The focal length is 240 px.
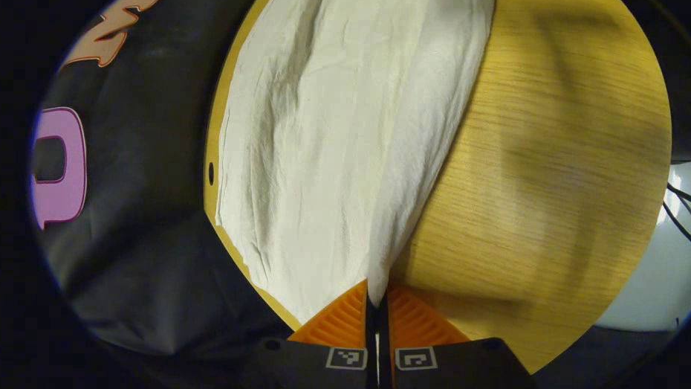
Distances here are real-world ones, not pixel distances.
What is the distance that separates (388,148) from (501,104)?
64 millimetres

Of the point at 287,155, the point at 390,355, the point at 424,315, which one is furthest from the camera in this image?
the point at 287,155

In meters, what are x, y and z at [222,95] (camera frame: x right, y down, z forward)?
(-0.278, -0.236, 0.428)

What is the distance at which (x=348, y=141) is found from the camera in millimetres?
150

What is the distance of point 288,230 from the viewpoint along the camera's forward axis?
0.215 metres

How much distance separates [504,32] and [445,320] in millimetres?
161

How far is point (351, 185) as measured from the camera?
150 mm

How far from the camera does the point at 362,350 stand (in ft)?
0.226

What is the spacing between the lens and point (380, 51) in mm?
124

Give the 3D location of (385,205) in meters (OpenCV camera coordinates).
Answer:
(0.021, 0.007, 0.123)

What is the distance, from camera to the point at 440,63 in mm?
92

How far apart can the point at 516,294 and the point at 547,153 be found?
0.080 m

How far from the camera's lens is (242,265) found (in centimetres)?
35.9

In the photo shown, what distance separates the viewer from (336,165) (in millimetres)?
160

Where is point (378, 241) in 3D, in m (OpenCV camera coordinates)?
(0.018, 0.029, 0.127)

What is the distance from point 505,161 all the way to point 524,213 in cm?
2.8

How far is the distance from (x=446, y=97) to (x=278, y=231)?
0.199 meters

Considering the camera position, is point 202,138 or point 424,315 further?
point 202,138

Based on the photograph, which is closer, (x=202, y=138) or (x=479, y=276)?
(x=479, y=276)

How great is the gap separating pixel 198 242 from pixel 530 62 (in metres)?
0.726

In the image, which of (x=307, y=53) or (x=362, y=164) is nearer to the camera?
(x=362, y=164)

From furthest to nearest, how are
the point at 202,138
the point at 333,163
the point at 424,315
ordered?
the point at 202,138, the point at 333,163, the point at 424,315

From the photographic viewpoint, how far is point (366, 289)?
4.98 inches
